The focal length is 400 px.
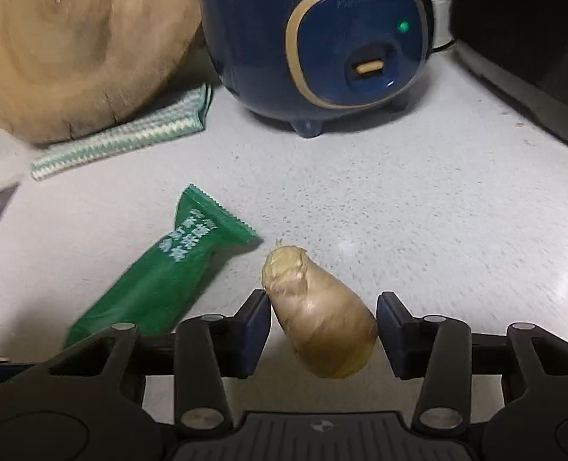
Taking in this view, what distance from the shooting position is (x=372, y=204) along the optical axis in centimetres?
26.8

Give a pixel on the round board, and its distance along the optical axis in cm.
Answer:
(83, 21), 37.3 cm

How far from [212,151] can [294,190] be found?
111 millimetres

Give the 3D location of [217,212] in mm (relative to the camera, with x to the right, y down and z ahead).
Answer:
(-41, -11, 242)

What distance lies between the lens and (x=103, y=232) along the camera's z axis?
1.028 ft

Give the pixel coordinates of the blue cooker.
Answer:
(317, 16)

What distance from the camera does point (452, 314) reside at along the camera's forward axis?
193 millimetres

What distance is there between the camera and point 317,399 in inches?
7.00

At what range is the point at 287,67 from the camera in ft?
0.903

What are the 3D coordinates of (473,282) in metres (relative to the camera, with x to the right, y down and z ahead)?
(0.104, 0.030, 0.204)

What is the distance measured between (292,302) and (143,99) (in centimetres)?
37.8

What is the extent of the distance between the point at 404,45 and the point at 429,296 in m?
0.187

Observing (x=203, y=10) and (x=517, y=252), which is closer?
(x=517, y=252)

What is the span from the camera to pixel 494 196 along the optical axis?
24.7cm

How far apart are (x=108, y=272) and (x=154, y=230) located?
0.162 feet

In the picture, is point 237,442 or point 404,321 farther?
point 404,321

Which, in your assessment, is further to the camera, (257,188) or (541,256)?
(257,188)

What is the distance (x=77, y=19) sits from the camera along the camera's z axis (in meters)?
0.371

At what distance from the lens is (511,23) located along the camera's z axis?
0.856 feet
